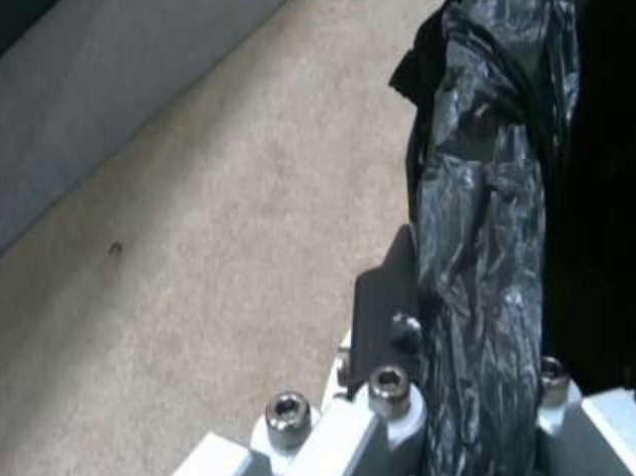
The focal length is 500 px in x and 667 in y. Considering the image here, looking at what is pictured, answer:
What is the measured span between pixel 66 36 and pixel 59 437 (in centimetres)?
34.5

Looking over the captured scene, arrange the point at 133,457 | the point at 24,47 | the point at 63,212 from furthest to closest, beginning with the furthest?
1. the point at 63,212
2. the point at 24,47
3. the point at 133,457

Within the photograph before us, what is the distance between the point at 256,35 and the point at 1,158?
35.8 cm

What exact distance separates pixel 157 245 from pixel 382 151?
10.81 inches

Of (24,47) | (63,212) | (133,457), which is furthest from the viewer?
(63,212)

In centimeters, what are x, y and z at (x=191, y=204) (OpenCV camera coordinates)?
(-15.1, -3.0, 61.9)

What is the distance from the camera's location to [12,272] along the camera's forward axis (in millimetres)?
634

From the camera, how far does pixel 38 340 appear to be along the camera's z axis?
0.563m

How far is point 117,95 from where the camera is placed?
0.688m

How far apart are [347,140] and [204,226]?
0.610ft

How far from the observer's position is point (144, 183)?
0.662 metres

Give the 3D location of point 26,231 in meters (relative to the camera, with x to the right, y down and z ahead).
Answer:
(-0.370, -0.005, 0.670)

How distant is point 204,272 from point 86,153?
0.253m

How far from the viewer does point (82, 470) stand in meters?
0.463

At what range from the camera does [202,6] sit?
717 mm

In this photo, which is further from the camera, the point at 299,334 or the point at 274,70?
the point at 274,70

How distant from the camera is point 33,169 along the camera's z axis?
650 millimetres

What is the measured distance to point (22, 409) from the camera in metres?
0.518

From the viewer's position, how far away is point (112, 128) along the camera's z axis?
27.61 inches

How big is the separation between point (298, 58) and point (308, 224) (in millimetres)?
249

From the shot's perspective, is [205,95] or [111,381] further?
[205,95]

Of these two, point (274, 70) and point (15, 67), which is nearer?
point (15, 67)

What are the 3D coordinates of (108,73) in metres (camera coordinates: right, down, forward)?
(-0.265, -0.157, 0.667)
